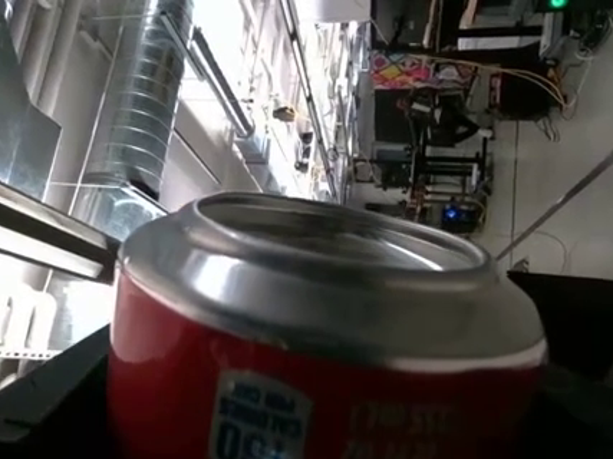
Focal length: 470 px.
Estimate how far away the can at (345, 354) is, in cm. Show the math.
Actual size ≈ 6.4 cm
Opposite edges: (111, 354), (544, 354)
Apparent size = 544 - 111 = 433 px
Distance = focal length × actual size / apparent size = 470 × 6.4 / 433 = 6.9 cm
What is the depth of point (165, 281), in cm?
6.8
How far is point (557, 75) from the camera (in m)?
3.478
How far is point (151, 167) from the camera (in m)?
2.651
